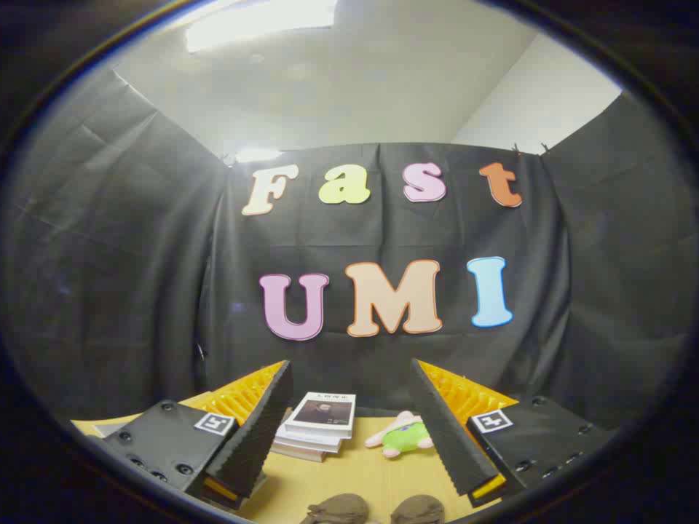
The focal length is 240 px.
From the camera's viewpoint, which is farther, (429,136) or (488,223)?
(429,136)

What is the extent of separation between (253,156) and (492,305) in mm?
1756

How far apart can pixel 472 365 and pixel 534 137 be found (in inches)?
75.33

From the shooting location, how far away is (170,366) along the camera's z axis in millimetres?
680

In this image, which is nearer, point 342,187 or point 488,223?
point 488,223

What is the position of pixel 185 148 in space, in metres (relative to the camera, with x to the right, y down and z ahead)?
(-0.869, -0.695, 0.897)

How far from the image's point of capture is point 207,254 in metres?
1.060

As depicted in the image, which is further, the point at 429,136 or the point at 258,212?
the point at 429,136

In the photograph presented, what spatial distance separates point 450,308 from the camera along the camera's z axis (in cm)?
83.8

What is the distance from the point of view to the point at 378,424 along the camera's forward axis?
58.9 centimetres

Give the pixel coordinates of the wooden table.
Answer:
(359, 473)

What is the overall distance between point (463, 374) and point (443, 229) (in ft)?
2.232

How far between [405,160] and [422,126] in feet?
7.427

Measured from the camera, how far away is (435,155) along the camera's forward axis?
1.079m

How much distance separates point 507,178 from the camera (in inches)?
36.99

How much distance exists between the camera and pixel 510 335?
731mm

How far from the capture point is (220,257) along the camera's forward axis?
3.495ft

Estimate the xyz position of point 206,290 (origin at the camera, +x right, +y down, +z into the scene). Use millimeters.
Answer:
(-689, 146, 997)
